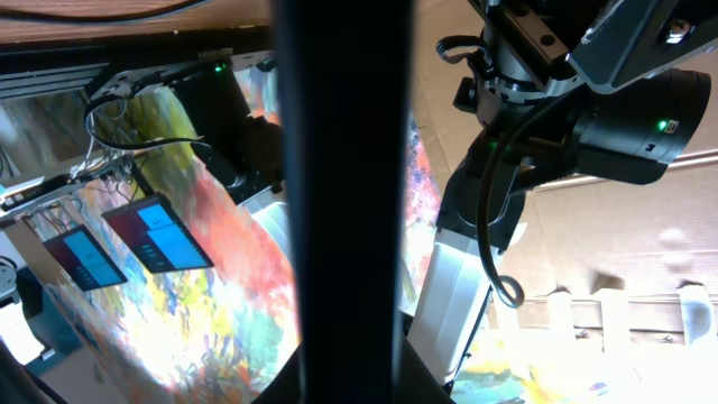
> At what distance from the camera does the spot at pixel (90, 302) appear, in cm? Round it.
288 cm.
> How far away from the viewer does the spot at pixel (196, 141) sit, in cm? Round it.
36 cm.
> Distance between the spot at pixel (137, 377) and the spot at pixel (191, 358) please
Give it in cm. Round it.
127 cm.
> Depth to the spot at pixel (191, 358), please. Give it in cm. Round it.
245 cm.
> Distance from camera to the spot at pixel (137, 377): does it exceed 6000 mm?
No.
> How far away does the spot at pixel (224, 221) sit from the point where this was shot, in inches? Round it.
61 in.
